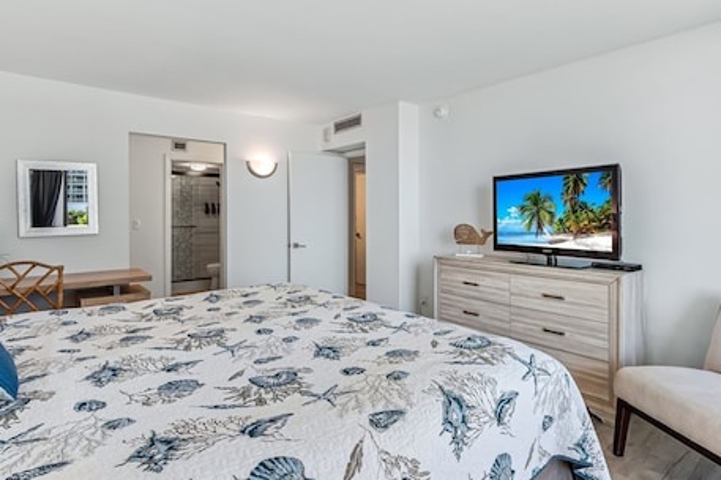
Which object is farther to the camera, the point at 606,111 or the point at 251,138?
the point at 251,138

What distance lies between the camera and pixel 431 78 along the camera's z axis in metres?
3.45

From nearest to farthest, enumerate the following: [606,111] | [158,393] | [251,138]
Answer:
[158,393] → [606,111] → [251,138]

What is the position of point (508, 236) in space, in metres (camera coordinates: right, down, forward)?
(1.18, -0.04, 3.33)

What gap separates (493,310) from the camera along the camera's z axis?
3216mm

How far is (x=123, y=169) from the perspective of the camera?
399 centimetres

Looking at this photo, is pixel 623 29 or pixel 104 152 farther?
pixel 104 152

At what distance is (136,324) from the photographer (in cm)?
200

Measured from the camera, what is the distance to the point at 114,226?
13.1 feet

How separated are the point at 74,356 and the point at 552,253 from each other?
110 inches

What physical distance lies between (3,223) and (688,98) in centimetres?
502

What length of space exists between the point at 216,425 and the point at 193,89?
3.48 m

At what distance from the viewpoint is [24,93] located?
11.6ft

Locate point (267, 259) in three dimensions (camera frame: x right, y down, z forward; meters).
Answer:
(-1.04, 0.21, 4.91)

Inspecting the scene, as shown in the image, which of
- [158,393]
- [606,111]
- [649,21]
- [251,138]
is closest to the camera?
[158,393]

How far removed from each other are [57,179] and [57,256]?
2.14 feet

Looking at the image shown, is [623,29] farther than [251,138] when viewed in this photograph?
No

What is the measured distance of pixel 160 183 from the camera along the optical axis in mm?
5639

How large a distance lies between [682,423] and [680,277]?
1.12 metres

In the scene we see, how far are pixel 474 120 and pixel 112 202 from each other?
3355 mm

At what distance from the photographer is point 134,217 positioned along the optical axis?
18.3 feet

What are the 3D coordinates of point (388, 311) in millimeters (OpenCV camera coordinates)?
(149, 356, 2180)

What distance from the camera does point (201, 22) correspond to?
97.4 inches
